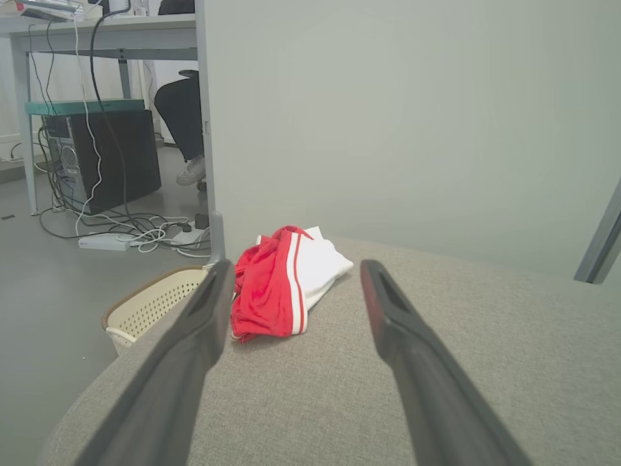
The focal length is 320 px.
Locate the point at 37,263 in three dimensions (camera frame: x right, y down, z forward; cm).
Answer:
(-105.8, 11.8, 116.8)

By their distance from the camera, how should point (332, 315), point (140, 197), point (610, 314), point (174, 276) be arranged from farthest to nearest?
point (140, 197), point (174, 276), point (610, 314), point (332, 315)

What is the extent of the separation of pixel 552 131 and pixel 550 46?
0.161 meters

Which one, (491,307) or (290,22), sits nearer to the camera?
(491,307)

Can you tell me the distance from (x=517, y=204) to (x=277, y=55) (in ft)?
2.185

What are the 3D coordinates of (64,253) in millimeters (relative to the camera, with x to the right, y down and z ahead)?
(-1009, 83, 1250)

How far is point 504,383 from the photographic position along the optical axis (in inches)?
10.85

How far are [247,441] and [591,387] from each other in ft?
1.002

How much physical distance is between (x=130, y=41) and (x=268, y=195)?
0.643 metres

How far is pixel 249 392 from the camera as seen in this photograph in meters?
0.263

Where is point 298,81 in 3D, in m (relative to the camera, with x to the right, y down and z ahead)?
(-0.031, -0.370, 0.792)

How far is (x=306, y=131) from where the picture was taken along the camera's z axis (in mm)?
829

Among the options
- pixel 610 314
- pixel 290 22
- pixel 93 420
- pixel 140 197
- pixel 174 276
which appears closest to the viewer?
pixel 93 420

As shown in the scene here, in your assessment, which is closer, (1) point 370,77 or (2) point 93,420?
(2) point 93,420

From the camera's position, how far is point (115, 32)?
0.968 metres

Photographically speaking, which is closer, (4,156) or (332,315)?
(332,315)

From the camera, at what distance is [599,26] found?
0.574 m

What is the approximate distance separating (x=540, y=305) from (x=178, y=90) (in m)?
1.623

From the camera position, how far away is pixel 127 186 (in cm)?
173.7

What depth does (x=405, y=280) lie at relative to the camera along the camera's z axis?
0.434 meters

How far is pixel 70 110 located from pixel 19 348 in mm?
1033

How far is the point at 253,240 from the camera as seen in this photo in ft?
3.337

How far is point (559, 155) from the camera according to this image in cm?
66.9
